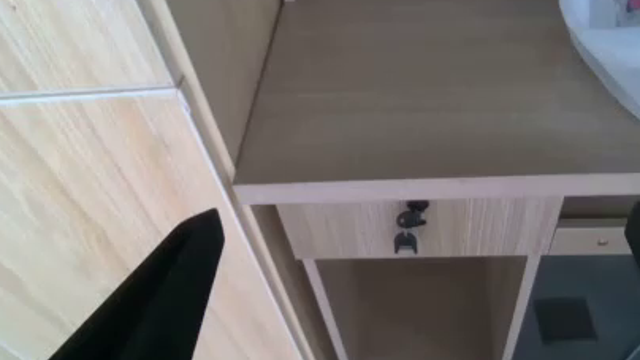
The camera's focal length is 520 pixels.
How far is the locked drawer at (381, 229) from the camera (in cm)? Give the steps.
Physical size ~ 28.0 cm
Edge pixels: (287, 231), (554, 226)
Size in the image = sqrt((554 - 287)**2 + (231 - 226)**2) = 267 px
Distance from the camera = focal length * physical size / size in the image = 520 * 28.0 / 267 = 54.5 cm
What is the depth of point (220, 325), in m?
0.704
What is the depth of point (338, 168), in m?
0.490
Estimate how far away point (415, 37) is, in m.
0.609
